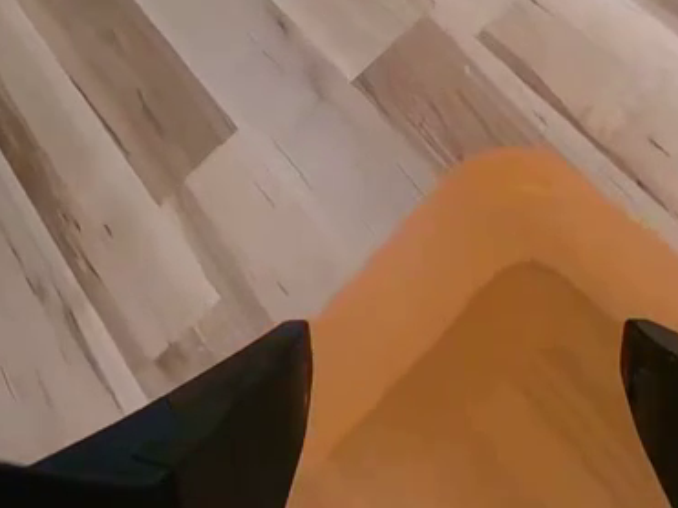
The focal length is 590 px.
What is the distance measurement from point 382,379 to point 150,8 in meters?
0.193

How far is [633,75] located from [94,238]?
213 mm

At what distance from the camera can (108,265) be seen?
0.247 metres

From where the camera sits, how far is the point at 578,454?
0.170m

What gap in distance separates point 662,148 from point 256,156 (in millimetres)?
146

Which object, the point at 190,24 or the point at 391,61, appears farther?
the point at 190,24

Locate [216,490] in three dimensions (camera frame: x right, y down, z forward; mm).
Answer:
(-14, 27, 71)

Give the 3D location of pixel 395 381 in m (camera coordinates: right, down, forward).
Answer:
(0.019, 0.042, 0.194)

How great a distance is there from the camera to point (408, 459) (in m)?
0.188

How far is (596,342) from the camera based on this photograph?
174 mm

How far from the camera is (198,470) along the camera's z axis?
6.6 centimetres

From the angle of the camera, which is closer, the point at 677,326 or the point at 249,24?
the point at 677,326

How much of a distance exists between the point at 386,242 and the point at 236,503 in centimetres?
13.7

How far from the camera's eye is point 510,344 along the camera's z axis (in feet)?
0.602

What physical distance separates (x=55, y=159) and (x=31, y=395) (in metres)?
0.098

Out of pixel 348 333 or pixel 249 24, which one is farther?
pixel 249 24

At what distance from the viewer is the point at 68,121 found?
0.894 ft

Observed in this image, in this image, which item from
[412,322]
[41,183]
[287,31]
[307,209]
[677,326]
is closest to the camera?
[677,326]

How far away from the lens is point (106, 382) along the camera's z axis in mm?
235

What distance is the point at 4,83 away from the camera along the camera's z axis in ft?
0.959

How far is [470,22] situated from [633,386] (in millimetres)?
159

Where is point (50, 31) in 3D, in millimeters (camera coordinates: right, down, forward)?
(-132, -102, 289)

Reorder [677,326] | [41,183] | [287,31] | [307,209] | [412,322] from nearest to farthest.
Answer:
[677,326] → [412,322] → [307,209] → [287,31] → [41,183]
